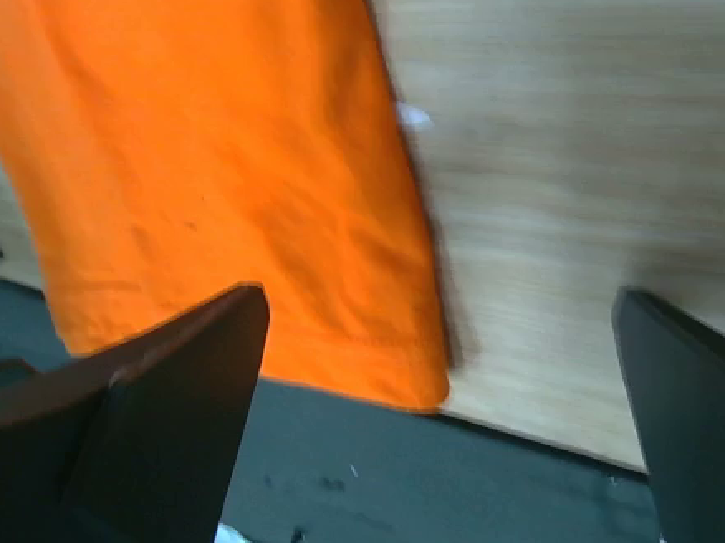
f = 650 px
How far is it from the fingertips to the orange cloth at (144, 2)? 11.5 cm.
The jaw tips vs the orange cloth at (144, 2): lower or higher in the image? Lower.
